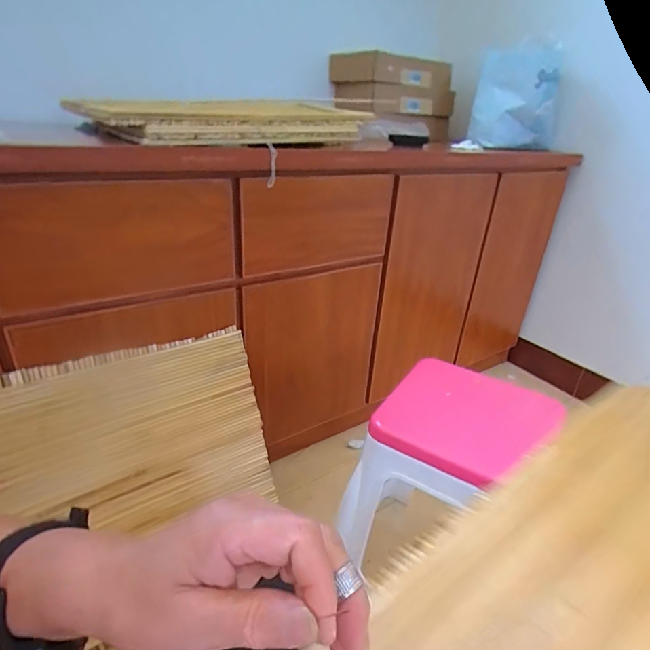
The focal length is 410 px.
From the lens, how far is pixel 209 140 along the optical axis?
0.699 metres

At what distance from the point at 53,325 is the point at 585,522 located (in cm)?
73.4

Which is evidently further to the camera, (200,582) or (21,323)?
(21,323)

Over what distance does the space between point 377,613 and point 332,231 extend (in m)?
0.727

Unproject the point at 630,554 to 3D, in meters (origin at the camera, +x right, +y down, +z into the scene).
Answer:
(0.203, 0.152, 0.273)

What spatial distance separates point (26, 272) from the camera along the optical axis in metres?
0.596

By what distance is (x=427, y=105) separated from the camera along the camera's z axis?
151.3 centimetres

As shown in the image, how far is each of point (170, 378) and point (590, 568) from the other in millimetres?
690

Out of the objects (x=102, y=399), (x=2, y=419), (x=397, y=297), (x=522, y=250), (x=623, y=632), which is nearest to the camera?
(x=623, y=632)

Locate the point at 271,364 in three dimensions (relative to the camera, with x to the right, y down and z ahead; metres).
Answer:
(-0.129, 0.094, 0.993)

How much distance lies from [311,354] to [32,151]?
672mm

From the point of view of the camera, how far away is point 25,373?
64.7 centimetres

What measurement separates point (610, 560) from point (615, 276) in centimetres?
189.1

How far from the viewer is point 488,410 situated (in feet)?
2.254

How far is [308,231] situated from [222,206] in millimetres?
202

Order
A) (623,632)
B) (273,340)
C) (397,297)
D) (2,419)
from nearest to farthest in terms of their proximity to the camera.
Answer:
(623,632) → (2,419) → (273,340) → (397,297)

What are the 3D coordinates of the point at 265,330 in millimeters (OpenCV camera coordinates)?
(-135, 12, 935)

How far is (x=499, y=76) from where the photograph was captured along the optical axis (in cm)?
135.5

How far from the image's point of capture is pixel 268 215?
792 millimetres

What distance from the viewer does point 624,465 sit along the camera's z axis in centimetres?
35.2

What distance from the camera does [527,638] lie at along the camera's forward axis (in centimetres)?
25.3

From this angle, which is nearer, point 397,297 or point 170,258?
point 170,258

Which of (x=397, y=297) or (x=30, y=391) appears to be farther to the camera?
(x=397, y=297)
